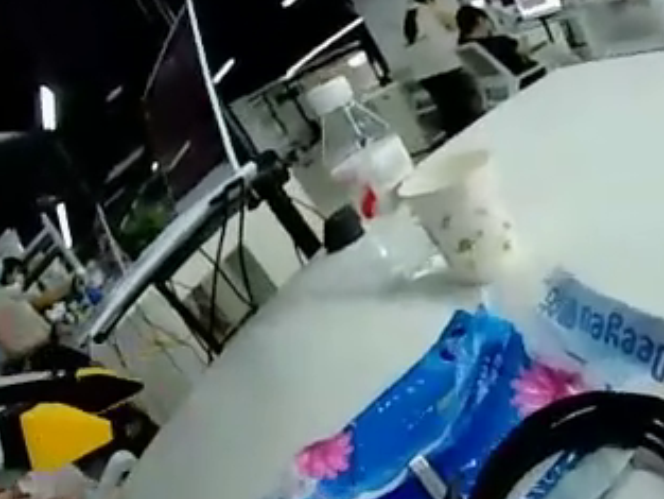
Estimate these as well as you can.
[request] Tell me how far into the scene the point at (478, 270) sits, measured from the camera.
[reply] 29.5 centimeters
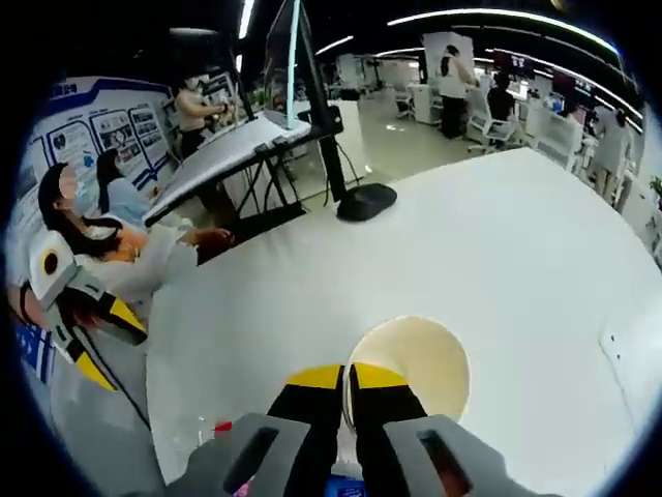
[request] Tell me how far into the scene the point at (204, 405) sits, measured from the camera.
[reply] 16.2 centimeters
